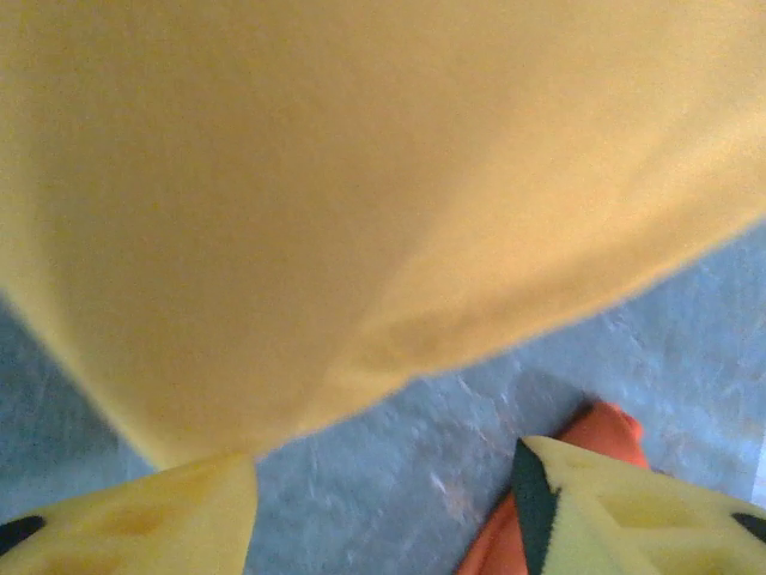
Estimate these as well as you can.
the yellow cloth at x=280, y=209 horizontal side vs hand = left
left or right from the fingertips to the orange cloth at x=607, y=431 = right
gripper approach offset of the orange cloth at x=607, y=431 = 8 centimetres
up/down move to align with the yellow cloth at x=280, y=209 (tool frame) = 4 centimetres up
